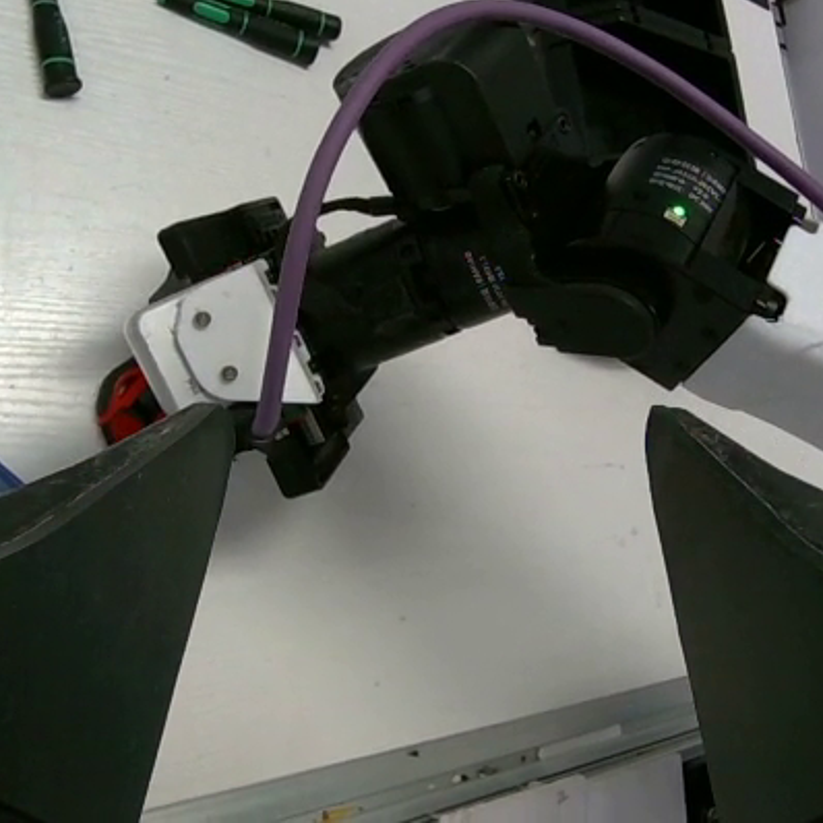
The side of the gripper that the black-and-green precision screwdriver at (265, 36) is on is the left.
